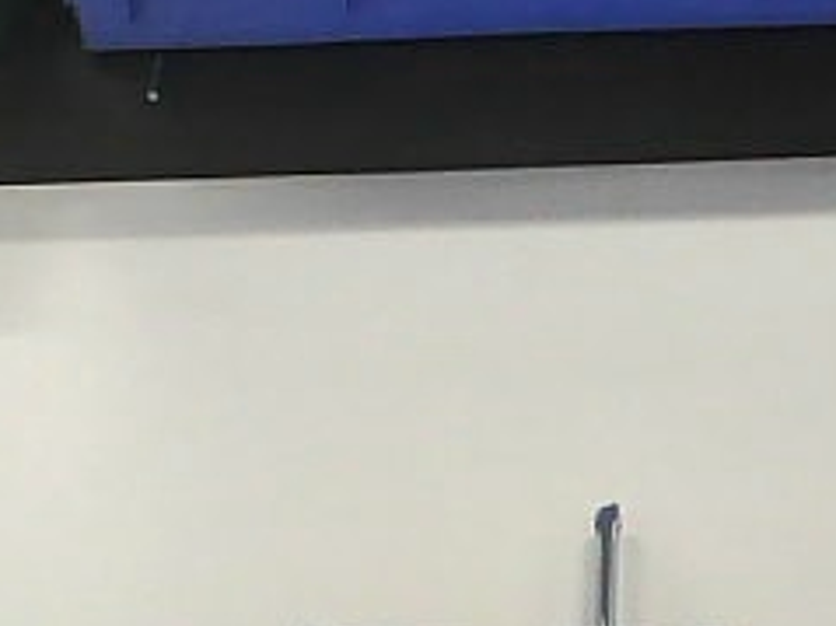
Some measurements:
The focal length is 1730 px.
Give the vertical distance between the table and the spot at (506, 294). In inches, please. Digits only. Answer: 0.0
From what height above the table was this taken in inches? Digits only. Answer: 11.3
